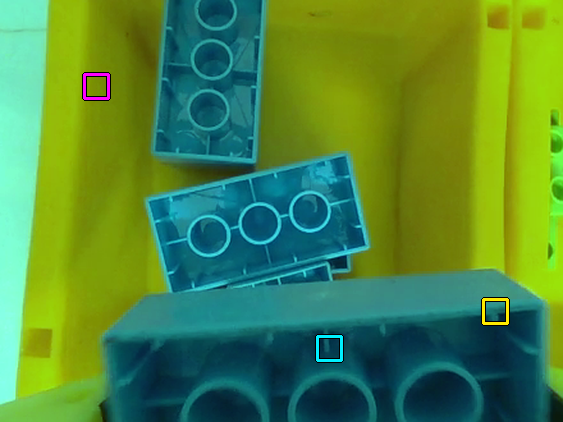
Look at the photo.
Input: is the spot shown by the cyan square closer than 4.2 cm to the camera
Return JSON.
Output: {"answer": false}
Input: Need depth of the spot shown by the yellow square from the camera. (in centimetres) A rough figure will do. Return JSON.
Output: {"answer_cm": 7}
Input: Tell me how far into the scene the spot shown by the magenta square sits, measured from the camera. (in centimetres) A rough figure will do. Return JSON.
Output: {"answer_cm": 13}
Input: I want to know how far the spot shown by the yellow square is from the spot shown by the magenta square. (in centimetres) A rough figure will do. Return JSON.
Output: {"answer_cm": 11}
